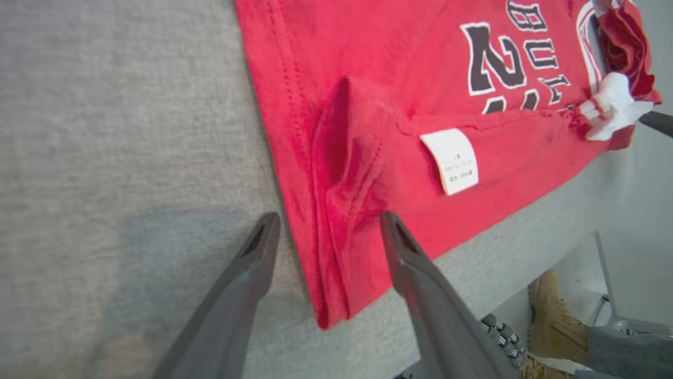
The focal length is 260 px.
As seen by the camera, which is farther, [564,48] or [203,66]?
[564,48]

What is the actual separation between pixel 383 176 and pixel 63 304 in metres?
0.116

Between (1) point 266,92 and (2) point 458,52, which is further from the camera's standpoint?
(2) point 458,52

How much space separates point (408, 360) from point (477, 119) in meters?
0.148

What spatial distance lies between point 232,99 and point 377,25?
84 mm

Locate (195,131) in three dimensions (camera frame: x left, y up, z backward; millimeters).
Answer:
(50, 25, -89)

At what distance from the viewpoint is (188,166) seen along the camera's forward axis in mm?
88

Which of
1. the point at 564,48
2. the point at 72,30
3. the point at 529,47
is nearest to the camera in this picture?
the point at 72,30

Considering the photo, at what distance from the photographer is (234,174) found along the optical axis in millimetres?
95

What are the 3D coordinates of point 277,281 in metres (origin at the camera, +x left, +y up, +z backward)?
(0.024, -0.033, -0.104)

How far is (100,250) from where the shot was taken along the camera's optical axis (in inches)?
2.95

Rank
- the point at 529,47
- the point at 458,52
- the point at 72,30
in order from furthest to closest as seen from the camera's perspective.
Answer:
the point at 529,47 > the point at 458,52 > the point at 72,30

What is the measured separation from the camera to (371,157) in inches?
4.07

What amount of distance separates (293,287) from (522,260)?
198mm

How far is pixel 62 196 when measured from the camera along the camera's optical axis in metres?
0.071

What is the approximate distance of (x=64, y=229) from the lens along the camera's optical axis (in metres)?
0.071

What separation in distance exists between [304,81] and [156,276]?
0.091m

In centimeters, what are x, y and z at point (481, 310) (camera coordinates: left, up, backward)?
(-10.0, -7.5, -17.3)

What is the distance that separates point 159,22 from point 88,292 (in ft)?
0.300

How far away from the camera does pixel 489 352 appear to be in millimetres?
55

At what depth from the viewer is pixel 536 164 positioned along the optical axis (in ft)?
0.641

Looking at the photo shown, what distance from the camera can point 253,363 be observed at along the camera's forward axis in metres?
0.099
